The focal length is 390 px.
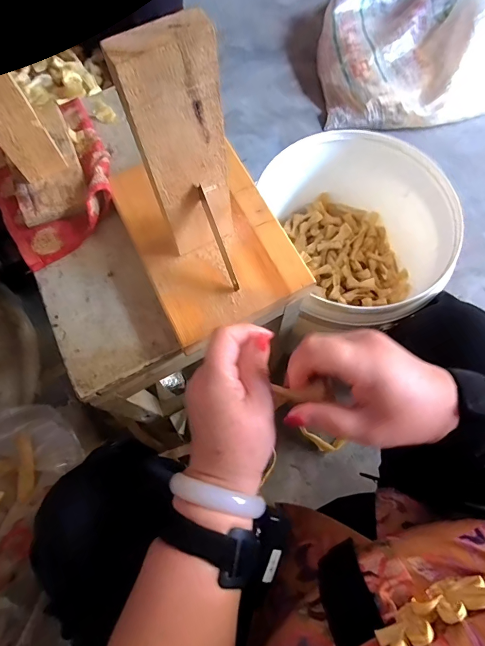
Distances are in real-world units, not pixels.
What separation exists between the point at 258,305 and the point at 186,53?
0.658 feet

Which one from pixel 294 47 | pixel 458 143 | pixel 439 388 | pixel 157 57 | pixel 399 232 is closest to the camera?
pixel 157 57

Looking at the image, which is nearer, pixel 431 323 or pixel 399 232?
pixel 431 323

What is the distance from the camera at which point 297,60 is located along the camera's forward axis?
111.8 centimetres

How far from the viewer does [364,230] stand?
0.717 meters

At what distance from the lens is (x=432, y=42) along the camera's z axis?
1.024m

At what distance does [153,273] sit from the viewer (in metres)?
0.372

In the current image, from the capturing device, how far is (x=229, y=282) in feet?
1.205

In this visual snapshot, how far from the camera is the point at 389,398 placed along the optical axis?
0.814ft

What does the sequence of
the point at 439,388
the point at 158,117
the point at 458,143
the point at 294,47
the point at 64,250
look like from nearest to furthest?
the point at 158,117 → the point at 439,388 → the point at 64,250 → the point at 458,143 → the point at 294,47

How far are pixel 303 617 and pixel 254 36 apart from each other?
1412 mm

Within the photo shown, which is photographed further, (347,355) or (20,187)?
(20,187)

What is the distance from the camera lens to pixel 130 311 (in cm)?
38.9

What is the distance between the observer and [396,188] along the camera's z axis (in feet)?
2.116

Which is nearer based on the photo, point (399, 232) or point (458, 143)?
point (399, 232)

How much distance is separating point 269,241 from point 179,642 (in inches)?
12.73

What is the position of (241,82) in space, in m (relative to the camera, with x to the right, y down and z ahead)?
(-0.003, -0.697, 1.134)

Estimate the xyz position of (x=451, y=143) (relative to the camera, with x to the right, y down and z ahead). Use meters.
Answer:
(0.545, -0.468, 1.010)

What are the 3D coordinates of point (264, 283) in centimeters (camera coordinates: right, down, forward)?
(2.1, -3.7, 36.6)

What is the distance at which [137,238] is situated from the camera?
39.1 cm

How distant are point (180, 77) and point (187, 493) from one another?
0.264m

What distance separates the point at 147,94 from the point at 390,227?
1.938 feet

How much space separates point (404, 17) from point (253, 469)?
1285mm
